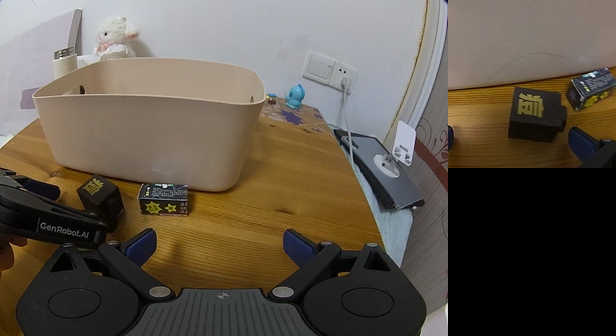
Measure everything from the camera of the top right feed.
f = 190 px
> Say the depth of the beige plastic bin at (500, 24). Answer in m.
~0.124 m
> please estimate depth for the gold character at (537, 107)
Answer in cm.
~14.6 cm
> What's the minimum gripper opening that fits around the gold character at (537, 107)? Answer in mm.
~19 mm
